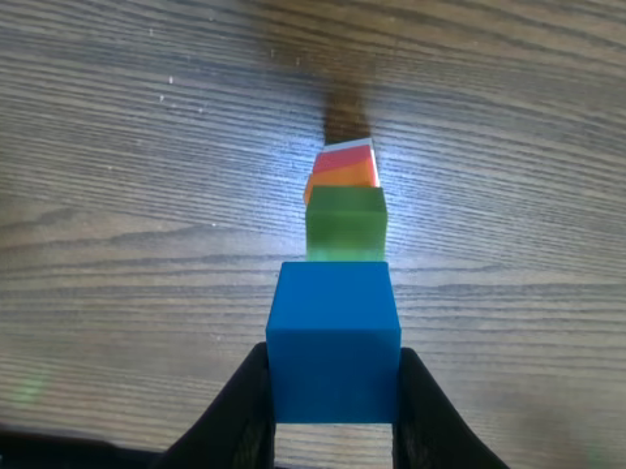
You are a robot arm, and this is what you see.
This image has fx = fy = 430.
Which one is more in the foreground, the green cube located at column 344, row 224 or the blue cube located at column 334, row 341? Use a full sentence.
Of the green cube located at column 344, row 224 and the blue cube located at column 334, row 341, the one in front from the camera's view is the blue cube.

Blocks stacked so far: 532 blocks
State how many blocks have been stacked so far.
So far, 532 blocks have been stacked.

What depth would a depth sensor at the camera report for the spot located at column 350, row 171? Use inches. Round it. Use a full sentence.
The camera sees the spot located at column 350, row 171 at a depth of 7 inches.

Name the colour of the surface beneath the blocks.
Brown, with darker grain lines

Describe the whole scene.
A gripper with dark fingers holds a block above a wood-grain surface, seen from above. Beyond it are more coloured blocks, close together in a line or stack. A bright patch of light reflects off the surface around them.

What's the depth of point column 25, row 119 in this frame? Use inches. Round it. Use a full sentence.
From the lens, point column 25, row 119 is about 9 inches away.

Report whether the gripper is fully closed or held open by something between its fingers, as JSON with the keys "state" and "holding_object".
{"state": "held open by an object", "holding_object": true}

